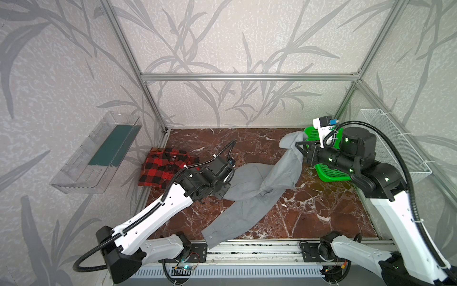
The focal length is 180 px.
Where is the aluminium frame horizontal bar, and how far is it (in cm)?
(143, 76), 96.4 cm
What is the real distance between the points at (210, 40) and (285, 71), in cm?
43.0
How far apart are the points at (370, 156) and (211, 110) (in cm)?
94.3
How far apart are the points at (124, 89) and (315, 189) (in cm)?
111.3
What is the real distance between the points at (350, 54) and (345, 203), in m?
0.766
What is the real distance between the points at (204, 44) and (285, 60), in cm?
42.4
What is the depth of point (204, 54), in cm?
90.1
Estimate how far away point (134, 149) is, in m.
0.962
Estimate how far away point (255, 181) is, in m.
0.916
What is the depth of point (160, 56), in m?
0.906
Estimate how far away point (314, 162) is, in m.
0.530
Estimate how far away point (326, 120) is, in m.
0.508
